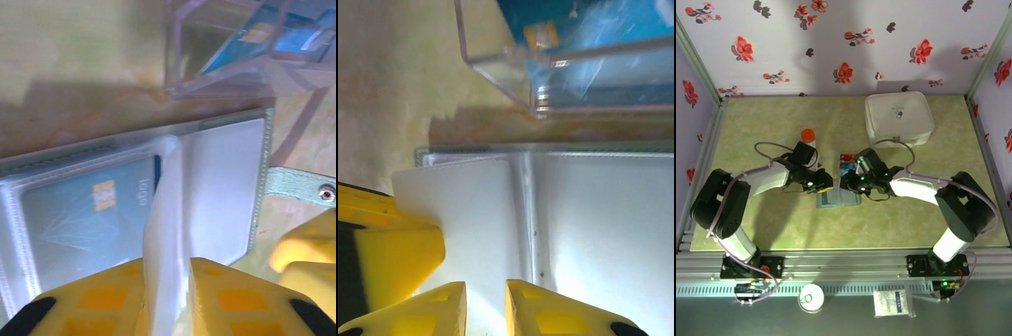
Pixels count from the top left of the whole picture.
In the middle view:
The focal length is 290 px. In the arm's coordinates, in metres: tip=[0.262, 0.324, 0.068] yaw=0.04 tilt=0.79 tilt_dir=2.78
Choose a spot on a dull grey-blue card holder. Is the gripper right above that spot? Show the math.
Dull grey-blue card holder: at (613, 225)
Spot straight below the gripper: (557, 251)
Gap right in the picture ≈ 0.023 m
Gap up in the picture ≈ 0.016 m
Picture right, in the arm's axes = (cos(yaw), sin(yaw)) = (cos(0.04), sin(0.04)) = (0.999, 0.040)
Picture up, in the arm's axes = (-sin(yaw), cos(yaw)) = (-0.040, 0.999)
Move = gap right × picture right + gap up × picture up = 0.023 × (0.999, 0.040) + 0.016 × (-0.040, 0.999) = (0.022, 0.017) m
Target = tip + move = (0.262, 0.324) + (0.022, 0.017) = (0.284, 0.341) m
Distance to move = √(0.022² + 0.017²) = 0.028 m
Lined up (within 0.02 m)? 0.028 ≥ 0.02, so no
